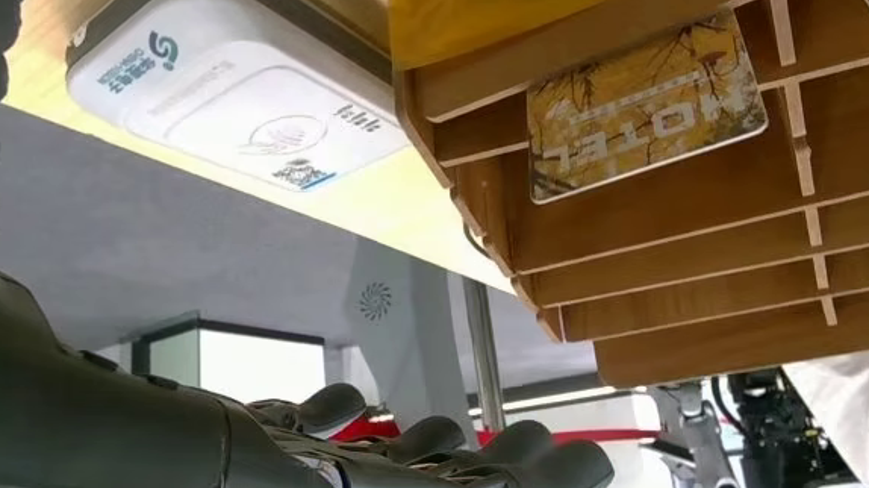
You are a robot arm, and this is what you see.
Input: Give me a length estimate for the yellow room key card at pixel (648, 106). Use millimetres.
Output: Around 52 millimetres
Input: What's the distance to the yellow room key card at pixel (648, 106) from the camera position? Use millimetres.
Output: Around 152 millimetres
